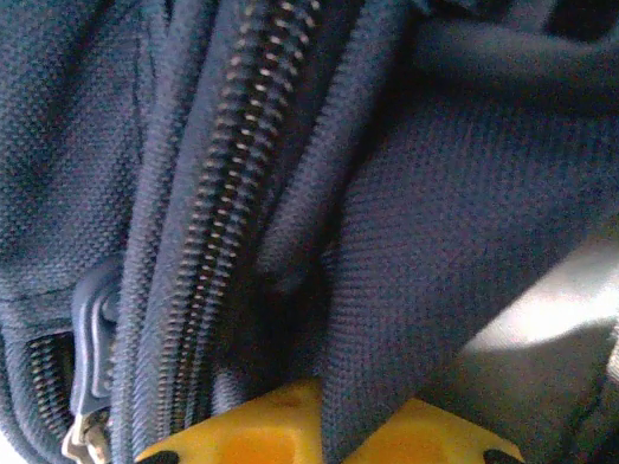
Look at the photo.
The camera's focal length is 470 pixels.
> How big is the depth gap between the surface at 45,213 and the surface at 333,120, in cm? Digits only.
2.4
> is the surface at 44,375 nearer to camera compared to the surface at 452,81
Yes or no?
no
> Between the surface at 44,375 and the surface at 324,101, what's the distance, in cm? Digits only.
8.3
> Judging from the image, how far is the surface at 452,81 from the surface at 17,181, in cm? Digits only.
7.9
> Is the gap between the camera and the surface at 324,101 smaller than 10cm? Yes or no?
yes
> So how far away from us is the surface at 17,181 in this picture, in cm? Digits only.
8.7
